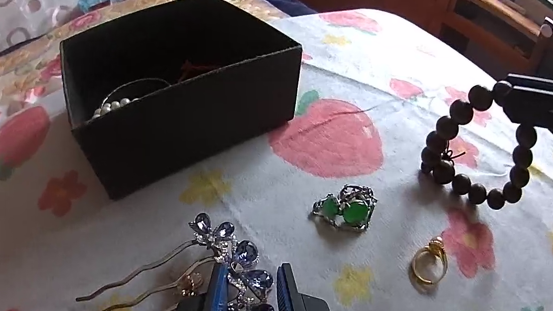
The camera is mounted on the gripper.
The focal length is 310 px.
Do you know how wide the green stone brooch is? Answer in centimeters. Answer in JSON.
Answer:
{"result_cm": 2.7}
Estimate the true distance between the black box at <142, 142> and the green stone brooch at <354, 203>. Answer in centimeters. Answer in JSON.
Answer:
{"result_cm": 11.2}
